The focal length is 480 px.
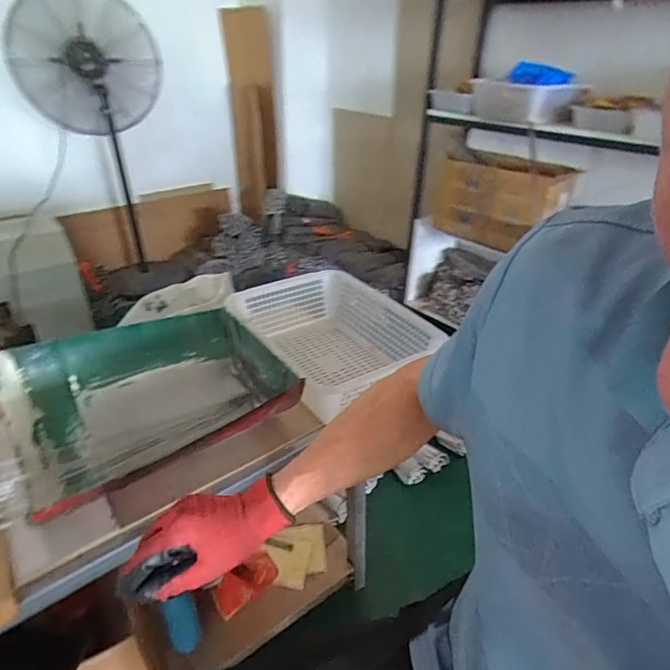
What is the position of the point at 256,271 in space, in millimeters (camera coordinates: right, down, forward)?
(-370, -301, 2249)

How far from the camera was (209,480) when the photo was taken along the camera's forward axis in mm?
703

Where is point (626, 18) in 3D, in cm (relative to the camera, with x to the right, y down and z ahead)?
(72.8, -79.0, 118.9)

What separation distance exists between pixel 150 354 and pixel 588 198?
1.280m

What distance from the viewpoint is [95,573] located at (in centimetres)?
59.9

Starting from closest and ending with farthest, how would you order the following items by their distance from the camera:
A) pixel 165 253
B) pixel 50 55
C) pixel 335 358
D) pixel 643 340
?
pixel 643 340, pixel 335 358, pixel 50 55, pixel 165 253

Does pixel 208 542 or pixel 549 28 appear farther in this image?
pixel 549 28

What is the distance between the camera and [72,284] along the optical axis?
1.749 metres

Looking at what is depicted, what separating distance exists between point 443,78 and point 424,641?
155.2 cm

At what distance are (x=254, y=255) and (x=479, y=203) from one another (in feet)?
3.668

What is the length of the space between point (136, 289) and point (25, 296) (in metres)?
0.429

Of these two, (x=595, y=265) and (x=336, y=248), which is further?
(x=336, y=248)

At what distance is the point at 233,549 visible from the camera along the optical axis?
457 mm

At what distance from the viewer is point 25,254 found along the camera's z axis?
1635 mm

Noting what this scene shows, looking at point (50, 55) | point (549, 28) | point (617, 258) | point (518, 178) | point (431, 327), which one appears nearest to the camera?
point (617, 258)

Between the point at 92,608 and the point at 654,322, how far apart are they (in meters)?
0.927

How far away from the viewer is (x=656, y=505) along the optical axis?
186mm

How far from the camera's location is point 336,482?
0.496 metres

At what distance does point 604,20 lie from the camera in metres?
1.169

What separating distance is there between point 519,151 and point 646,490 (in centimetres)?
144.8

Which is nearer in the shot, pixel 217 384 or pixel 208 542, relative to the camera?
pixel 208 542

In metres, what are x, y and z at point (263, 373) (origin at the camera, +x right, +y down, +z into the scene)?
(-0.124, 0.066, 0.823)

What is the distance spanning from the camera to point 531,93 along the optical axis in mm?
1245
